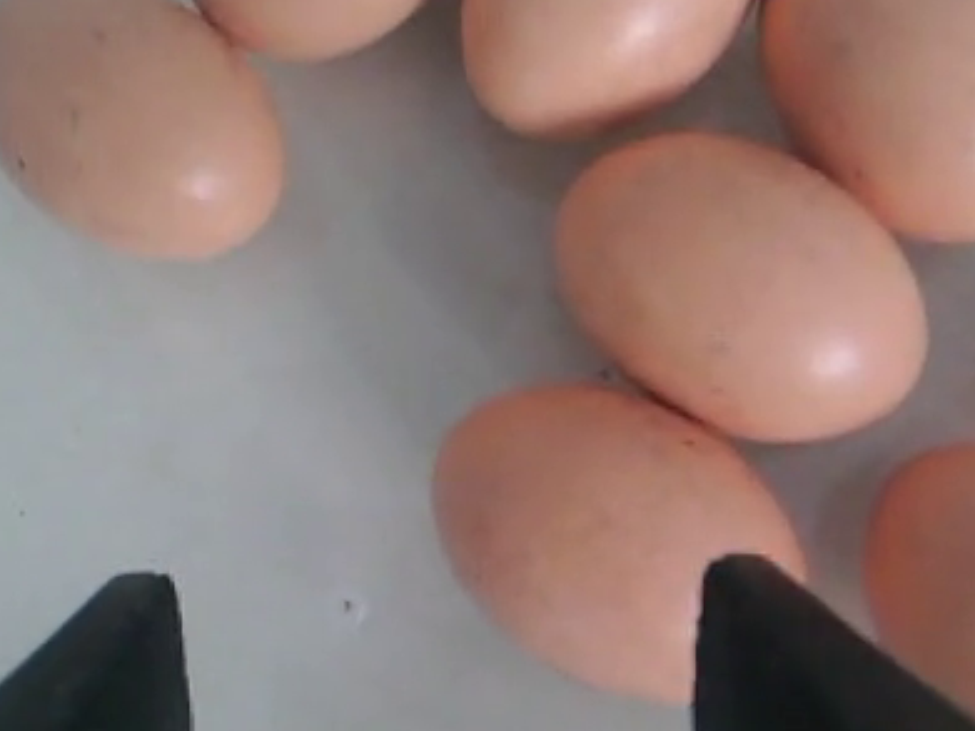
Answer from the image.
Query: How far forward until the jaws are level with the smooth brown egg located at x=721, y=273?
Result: Something like 0.068 metres.
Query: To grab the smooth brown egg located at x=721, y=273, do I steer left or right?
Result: It's right for the smooth brown egg located at x=721, y=273.
